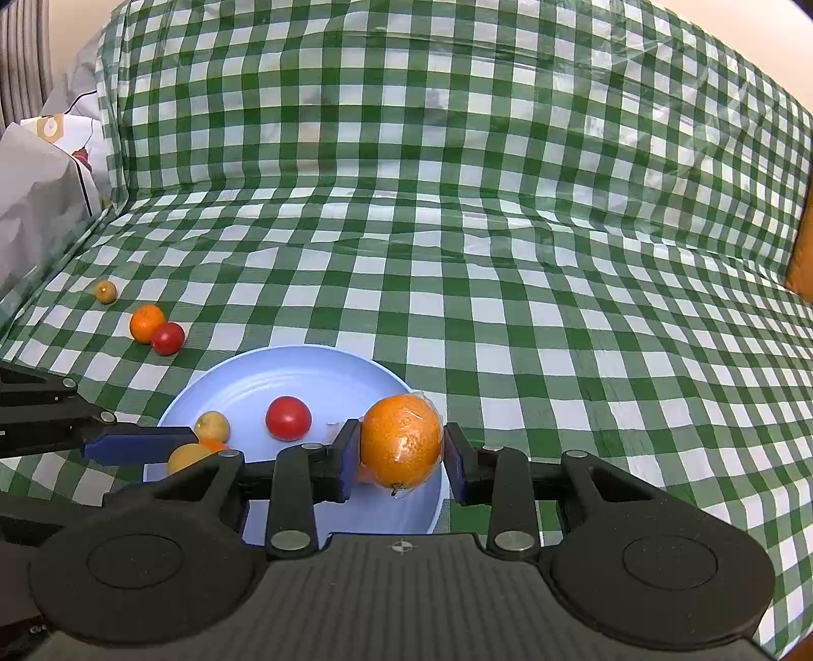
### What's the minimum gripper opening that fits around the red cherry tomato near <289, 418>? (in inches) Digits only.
1.2

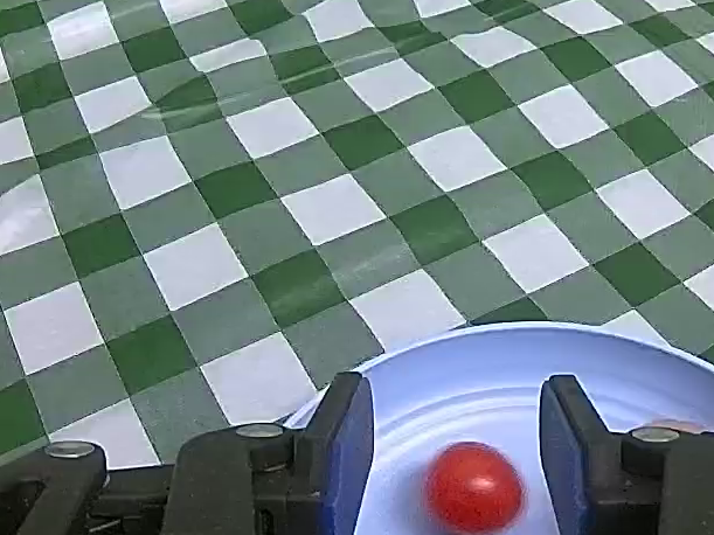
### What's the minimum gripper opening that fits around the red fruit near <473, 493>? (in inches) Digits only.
1.1

